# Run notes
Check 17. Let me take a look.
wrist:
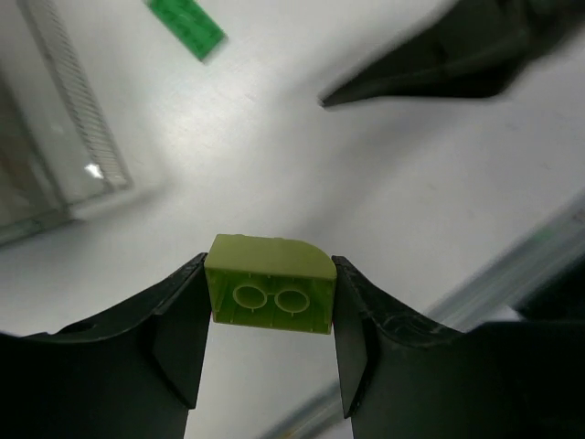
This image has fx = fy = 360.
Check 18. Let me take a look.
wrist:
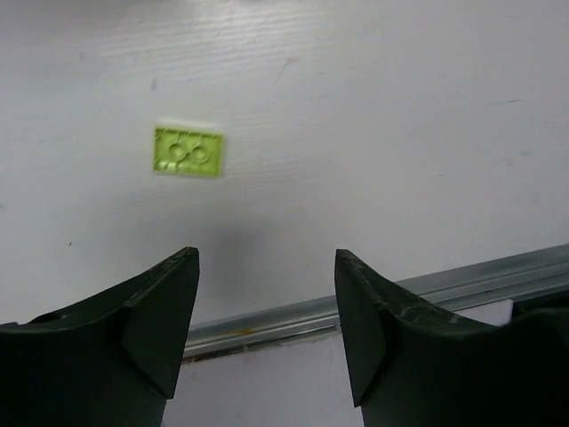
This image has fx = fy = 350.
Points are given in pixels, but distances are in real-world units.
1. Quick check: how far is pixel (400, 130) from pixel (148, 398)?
0.269 metres
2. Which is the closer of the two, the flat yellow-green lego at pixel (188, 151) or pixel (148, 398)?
pixel (148, 398)
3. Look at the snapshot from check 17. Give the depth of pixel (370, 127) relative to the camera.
0.339 metres
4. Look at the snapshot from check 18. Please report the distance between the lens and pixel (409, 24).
0.266 metres
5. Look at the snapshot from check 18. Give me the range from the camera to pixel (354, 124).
0.283 metres
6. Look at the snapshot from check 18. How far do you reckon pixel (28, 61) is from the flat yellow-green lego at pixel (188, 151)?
0.116 metres
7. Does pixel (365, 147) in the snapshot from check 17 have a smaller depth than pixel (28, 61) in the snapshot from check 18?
no
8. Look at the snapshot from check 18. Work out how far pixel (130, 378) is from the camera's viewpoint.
0.086 metres
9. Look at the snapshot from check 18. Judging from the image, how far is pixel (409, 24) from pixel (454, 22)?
0.039 metres
